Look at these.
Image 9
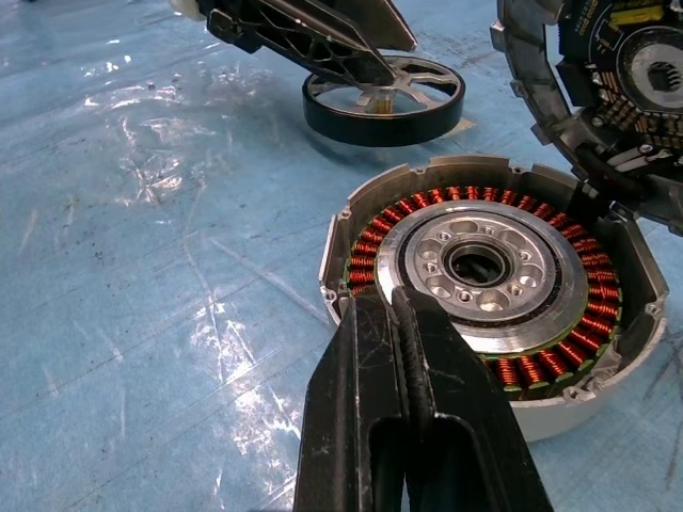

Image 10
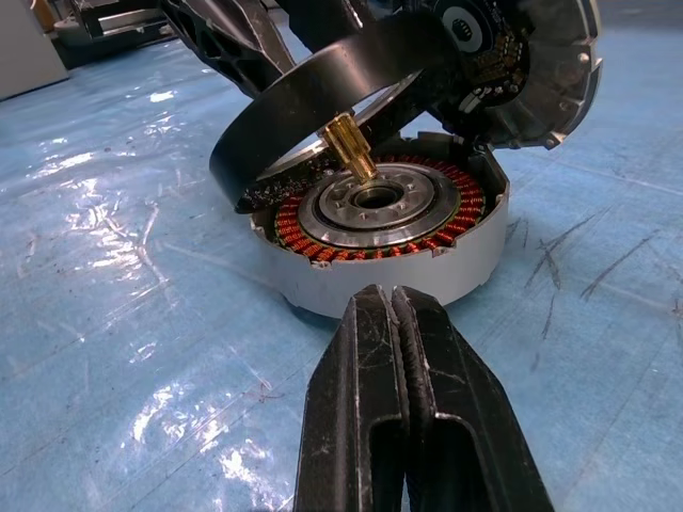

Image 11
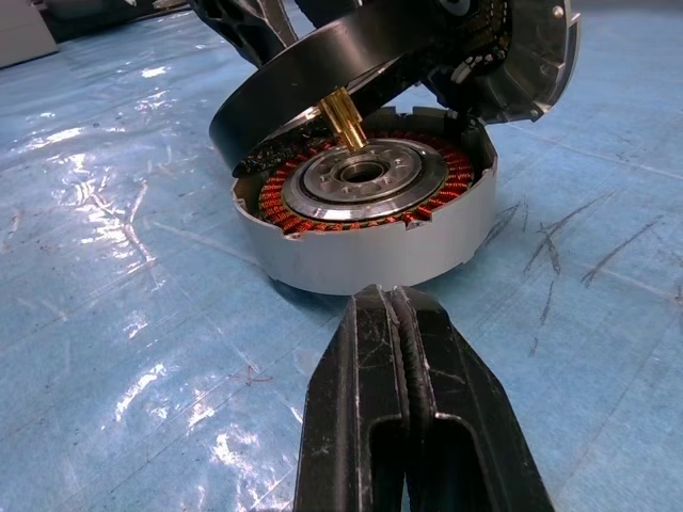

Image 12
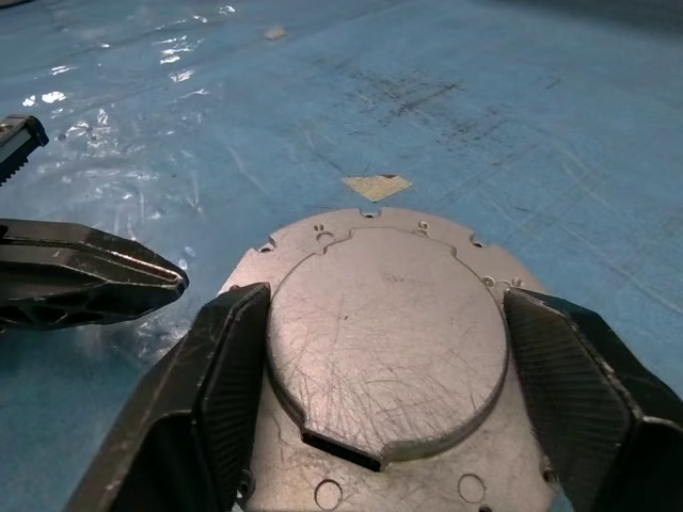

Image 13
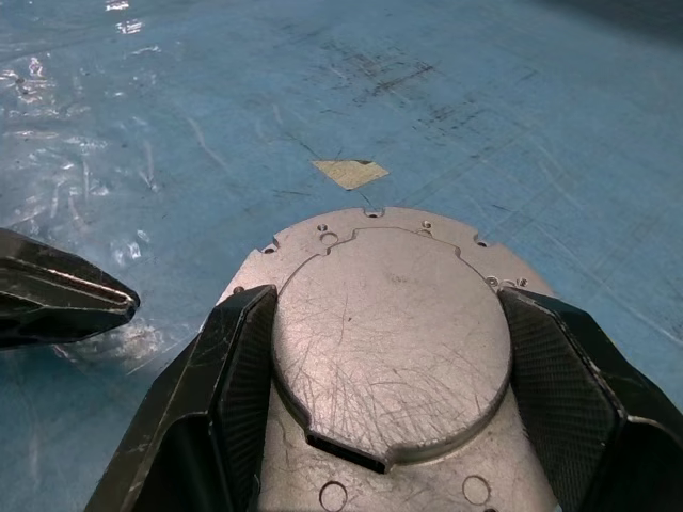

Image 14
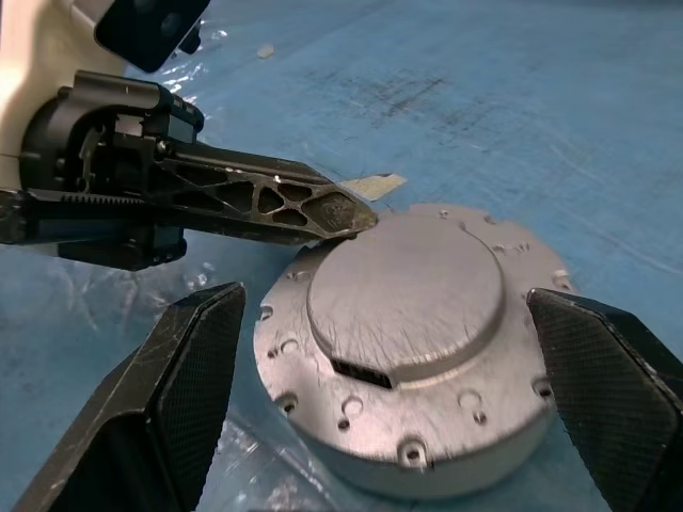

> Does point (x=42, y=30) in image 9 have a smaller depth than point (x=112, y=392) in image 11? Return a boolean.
false
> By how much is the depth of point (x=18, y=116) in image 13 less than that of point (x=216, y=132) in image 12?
4.6 centimeters
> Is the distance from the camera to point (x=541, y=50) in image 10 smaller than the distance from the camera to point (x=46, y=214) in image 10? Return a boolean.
true
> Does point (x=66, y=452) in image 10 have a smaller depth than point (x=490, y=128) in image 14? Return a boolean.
true
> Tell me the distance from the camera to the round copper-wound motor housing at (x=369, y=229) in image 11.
11.5 centimeters
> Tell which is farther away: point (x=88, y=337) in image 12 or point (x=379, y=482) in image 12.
point (x=88, y=337) in image 12
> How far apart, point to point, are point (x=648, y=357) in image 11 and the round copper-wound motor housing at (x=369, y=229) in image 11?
8.2 centimeters
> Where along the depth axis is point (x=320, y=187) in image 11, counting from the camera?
14.0 centimeters
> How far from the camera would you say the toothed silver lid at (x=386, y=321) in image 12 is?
9.3 centimeters
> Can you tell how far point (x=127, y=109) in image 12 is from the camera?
30.1 centimeters
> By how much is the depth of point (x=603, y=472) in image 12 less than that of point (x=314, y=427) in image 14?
3.9 centimeters
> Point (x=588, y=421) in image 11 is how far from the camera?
10.1 centimeters
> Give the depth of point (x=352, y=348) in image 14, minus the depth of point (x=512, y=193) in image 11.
-6.8 centimeters
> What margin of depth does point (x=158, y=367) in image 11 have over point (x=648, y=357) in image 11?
2.4 centimeters
